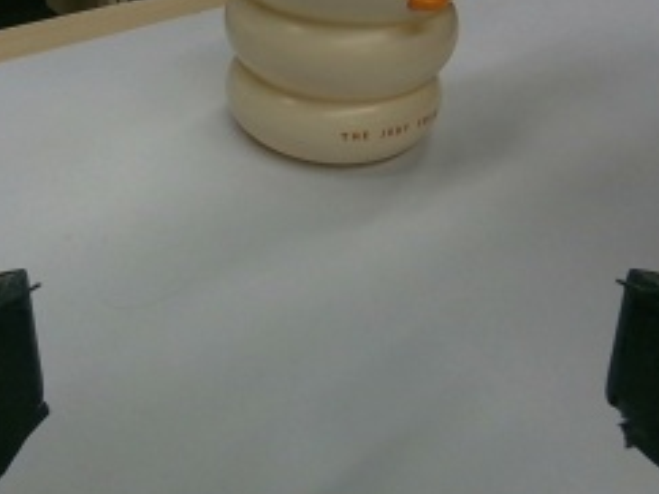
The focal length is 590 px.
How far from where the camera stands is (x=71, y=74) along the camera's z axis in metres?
0.32

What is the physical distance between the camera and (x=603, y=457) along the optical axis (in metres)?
0.18

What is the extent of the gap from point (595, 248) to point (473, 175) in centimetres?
6.2

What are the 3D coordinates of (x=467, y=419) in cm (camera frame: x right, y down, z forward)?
(4.2, 5.3, 18.6)

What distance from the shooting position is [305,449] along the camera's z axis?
0.17 meters

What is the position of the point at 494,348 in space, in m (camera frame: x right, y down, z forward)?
(0.056, 0.035, 0.207)

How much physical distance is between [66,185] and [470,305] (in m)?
0.18

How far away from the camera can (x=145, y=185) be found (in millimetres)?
255

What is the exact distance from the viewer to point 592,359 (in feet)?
0.68

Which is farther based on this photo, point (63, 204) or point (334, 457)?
point (63, 204)

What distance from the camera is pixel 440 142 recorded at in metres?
0.30

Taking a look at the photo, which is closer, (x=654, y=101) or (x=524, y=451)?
(x=524, y=451)

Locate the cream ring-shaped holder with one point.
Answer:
(340, 44)

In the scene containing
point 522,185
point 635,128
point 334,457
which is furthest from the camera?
point 635,128

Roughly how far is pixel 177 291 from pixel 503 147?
7.06 inches

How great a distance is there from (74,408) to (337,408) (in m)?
0.08

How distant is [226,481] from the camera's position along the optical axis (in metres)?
0.16

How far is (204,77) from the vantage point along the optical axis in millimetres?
330
